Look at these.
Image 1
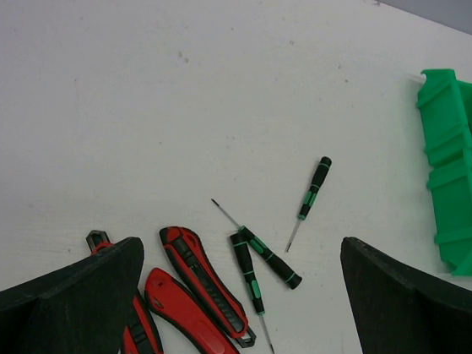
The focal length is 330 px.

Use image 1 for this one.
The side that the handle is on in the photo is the right.
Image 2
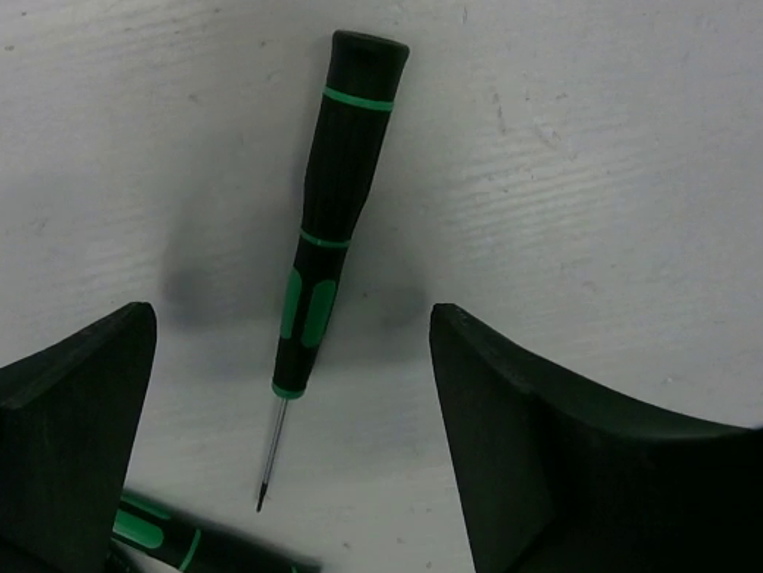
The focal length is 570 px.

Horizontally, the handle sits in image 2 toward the left.
